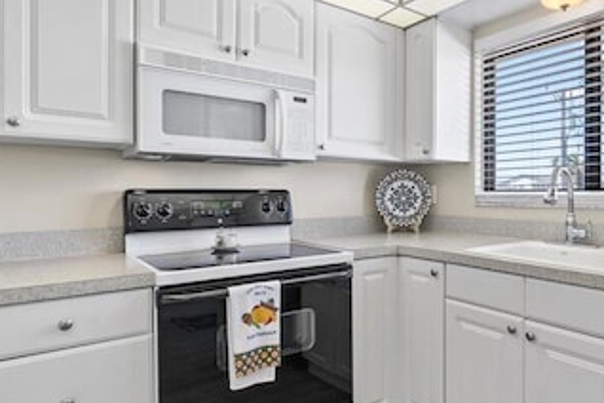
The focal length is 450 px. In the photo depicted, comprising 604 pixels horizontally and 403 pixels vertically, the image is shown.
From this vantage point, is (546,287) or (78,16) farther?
(78,16)

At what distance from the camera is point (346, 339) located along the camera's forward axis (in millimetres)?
1976

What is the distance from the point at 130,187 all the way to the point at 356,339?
1.22 m

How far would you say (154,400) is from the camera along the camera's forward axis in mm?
1650

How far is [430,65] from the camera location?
2.43 metres

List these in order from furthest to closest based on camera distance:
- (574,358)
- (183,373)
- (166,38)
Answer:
(166,38) > (183,373) > (574,358)

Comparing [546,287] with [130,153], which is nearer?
[546,287]

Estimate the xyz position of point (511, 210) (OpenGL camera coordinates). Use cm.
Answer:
(116, -5, -230)

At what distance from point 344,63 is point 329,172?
2.07 ft

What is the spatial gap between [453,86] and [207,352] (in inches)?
73.6

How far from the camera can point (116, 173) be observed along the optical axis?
2190 mm

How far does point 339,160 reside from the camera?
2.62 m

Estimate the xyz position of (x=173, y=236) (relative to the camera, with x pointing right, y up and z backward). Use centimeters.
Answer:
(-54, -16, -221)

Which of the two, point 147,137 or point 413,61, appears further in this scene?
point 413,61

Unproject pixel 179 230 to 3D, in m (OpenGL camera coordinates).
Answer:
(-0.52, -0.13, -2.21)

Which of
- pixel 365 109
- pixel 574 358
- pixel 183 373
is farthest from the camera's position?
pixel 365 109

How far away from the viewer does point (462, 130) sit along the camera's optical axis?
252 centimetres

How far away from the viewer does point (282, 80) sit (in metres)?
2.16

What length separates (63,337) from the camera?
5.02 ft

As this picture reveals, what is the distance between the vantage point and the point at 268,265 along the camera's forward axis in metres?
1.77

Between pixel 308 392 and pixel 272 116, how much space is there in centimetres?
120

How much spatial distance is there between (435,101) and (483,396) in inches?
58.9

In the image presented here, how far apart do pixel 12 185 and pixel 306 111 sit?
1212 mm
